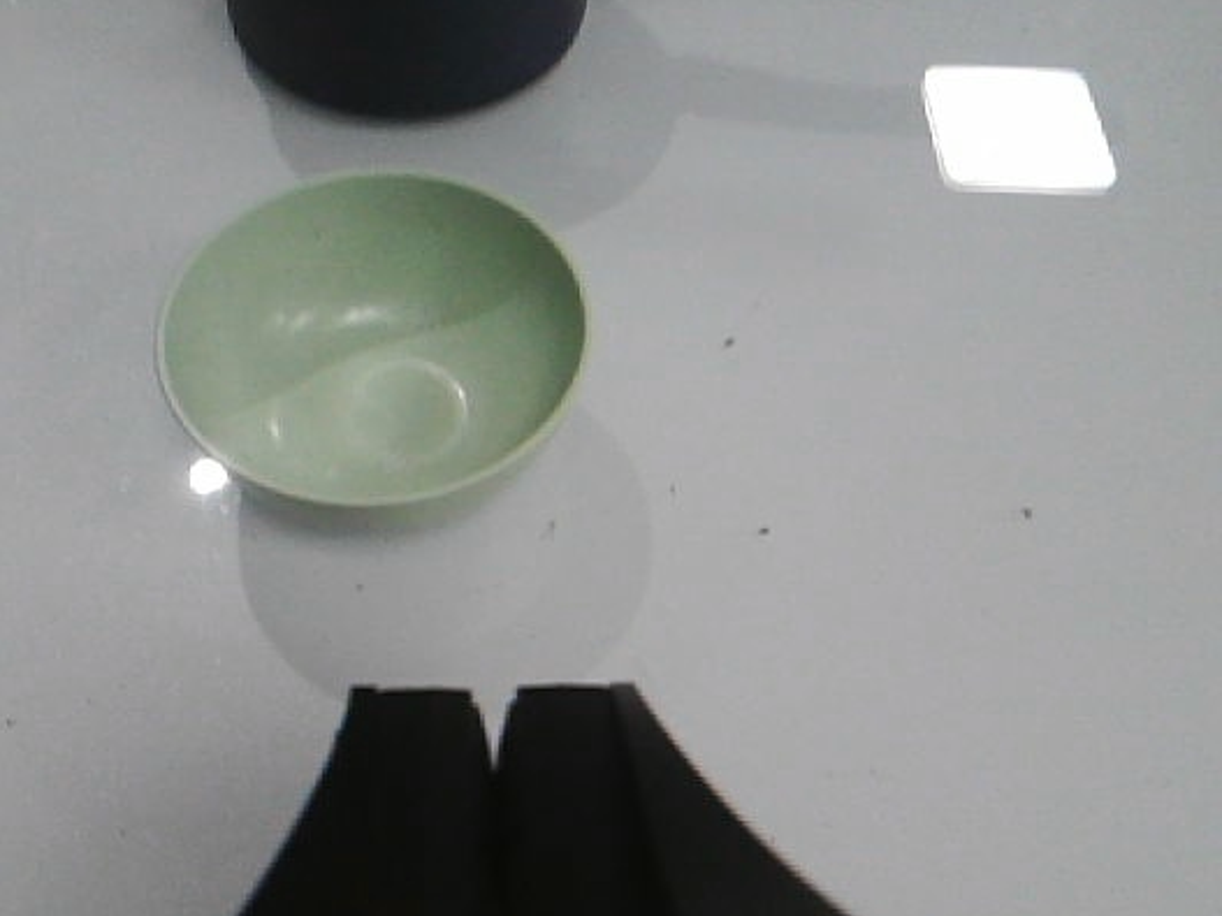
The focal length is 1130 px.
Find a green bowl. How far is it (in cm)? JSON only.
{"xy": [374, 339], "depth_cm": 41.0}
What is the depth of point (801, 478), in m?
0.382
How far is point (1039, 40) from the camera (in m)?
0.505
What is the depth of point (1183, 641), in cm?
34.4
